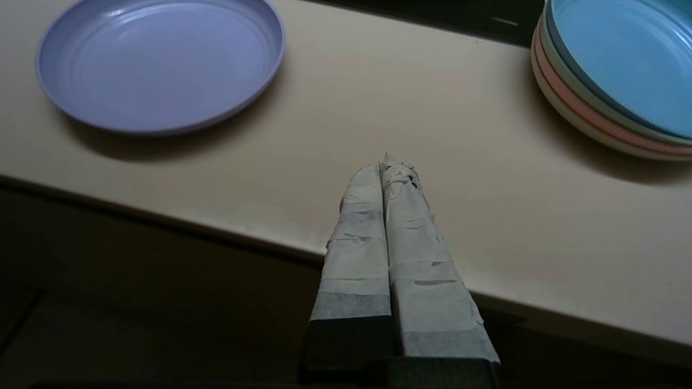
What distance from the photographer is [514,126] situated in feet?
1.059

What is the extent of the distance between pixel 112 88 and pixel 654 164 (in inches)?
18.54

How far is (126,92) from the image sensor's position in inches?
12.18

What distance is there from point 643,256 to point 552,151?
0.340 feet

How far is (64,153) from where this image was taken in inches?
11.12

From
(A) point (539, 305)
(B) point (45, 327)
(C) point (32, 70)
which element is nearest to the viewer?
(A) point (539, 305)

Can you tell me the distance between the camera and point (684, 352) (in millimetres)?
241

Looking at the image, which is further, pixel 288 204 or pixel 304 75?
pixel 304 75

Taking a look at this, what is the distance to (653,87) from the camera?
1.047 feet

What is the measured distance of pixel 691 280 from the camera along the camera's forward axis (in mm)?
259

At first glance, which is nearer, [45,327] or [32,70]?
[32,70]

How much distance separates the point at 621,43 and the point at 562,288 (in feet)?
0.807

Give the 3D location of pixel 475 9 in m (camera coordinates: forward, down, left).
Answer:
(0.405, -0.208, -0.144)

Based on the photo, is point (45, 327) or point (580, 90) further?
point (45, 327)

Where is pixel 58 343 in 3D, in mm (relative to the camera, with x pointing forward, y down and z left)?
(1076, 440, 848)

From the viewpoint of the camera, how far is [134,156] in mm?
285

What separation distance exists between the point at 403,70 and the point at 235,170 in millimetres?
185

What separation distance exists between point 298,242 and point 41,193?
0.198 metres

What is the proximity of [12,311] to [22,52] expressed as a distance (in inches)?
44.20

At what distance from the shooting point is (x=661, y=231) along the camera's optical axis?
27.9 centimetres

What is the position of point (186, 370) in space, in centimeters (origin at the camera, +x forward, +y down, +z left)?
(106.3, 51.1, 46.6)

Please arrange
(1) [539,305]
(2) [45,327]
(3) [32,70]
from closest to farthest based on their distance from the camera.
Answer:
(1) [539,305]
(3) [32,70]
(2) [45,327]

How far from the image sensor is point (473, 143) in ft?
1.019
